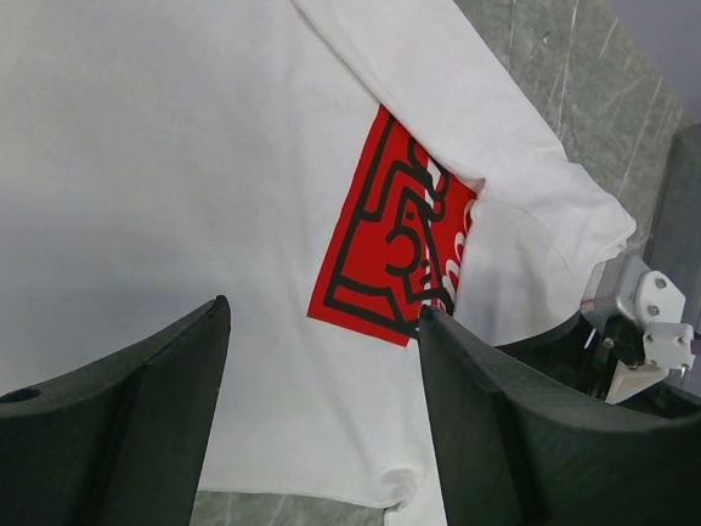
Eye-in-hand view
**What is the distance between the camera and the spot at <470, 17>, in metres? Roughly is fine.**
0.38 m

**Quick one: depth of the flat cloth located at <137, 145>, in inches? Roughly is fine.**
9 in

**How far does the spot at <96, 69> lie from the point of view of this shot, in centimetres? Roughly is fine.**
22 cm

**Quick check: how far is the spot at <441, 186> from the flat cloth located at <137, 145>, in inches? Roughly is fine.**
9 in

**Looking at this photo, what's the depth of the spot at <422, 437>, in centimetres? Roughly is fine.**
40 cm

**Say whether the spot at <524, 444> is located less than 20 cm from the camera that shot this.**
yes

